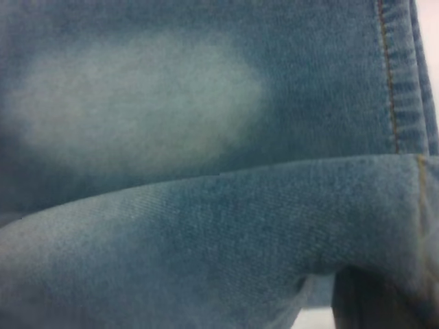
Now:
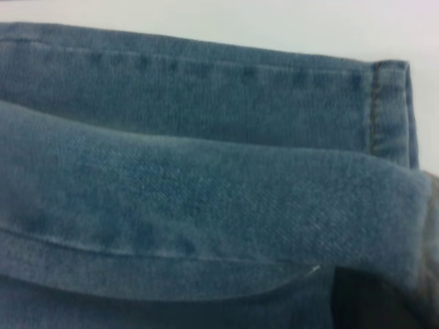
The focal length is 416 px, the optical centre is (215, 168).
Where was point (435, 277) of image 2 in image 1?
on the gripper
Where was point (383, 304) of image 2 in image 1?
on the gripper
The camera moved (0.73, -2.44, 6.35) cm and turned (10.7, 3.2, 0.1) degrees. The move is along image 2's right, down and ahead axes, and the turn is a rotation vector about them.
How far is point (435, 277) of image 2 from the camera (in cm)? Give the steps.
Match in image 1: it moves with the camera, so can't triangulate
Depth by eye ≈ 11.3 cm
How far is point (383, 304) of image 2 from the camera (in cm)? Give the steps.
Match in image 1: it moves with the camera, so can't triangulate
Depth by eye ≈ 9.3 cm
